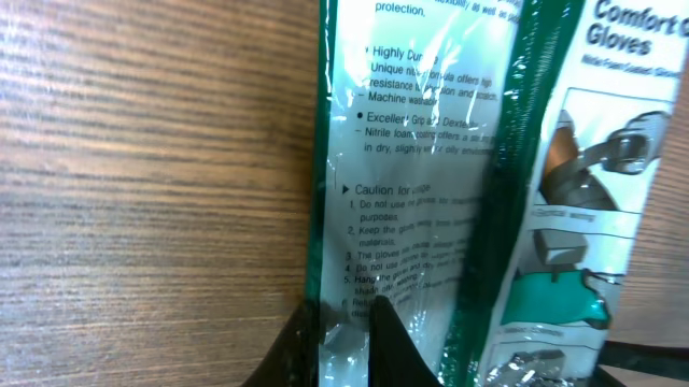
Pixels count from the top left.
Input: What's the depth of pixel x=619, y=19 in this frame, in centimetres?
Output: 10 cm.
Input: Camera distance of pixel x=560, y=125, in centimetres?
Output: 11 cm.
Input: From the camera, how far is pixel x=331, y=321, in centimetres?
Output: 10 cm.
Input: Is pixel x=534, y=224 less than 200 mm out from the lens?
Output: Yes.
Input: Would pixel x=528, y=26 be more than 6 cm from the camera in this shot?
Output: Yes.
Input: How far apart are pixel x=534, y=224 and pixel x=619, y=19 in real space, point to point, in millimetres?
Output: 65 mm.
